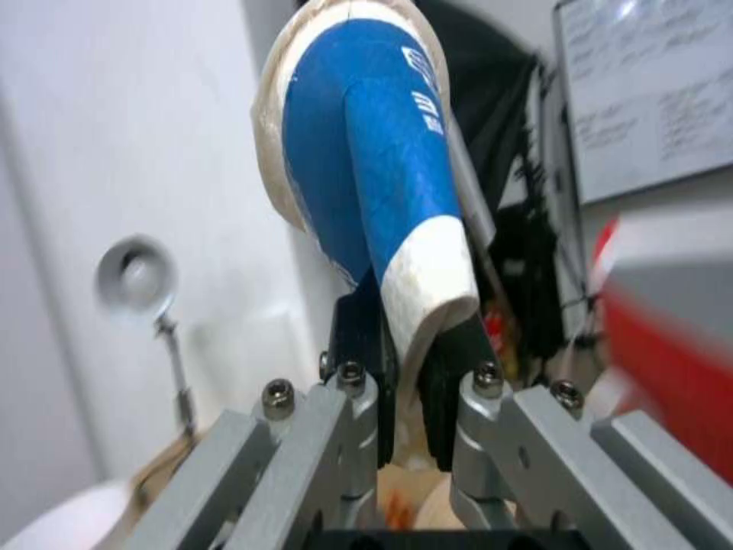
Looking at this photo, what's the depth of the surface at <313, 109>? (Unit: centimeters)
12.0 centimeters
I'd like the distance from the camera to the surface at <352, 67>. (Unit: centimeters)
11.5 centimeters
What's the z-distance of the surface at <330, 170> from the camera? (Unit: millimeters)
121 millimeters
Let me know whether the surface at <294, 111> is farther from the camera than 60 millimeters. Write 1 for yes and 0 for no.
1
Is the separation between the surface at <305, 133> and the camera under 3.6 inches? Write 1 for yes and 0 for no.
0
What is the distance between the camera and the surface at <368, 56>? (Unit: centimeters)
11.5 centimeters
